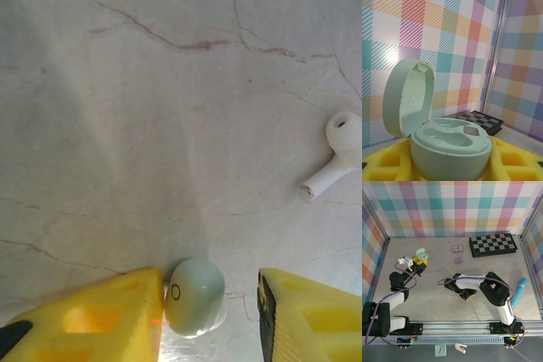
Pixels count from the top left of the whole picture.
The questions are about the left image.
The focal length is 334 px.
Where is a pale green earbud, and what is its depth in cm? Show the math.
Pixel: (194, 296)
Endpoints: (194, 258), (194, 337)
Size in the image = 337 − 258 = 79 px
Actual size ≈ 2.0 cm
Distance from the camera = focal length × actual size ÷ size in the image = 334 × 2.0 ÷ 79 = 8.5 cm
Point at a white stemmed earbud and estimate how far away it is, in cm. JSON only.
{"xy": [351, 152], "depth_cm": 10.5}
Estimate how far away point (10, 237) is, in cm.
6.6
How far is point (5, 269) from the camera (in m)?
0.068
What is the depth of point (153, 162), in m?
0.078
